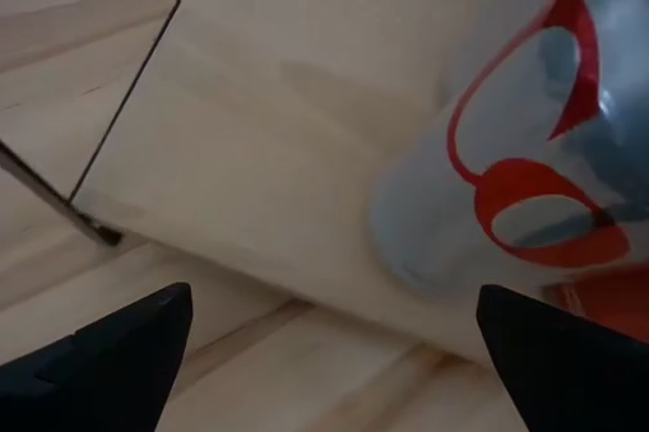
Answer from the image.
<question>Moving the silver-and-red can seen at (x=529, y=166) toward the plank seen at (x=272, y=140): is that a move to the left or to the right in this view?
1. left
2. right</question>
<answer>1</answer>
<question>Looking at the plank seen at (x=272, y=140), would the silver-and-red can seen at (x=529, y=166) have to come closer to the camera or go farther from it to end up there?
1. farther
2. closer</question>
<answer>1</answer>
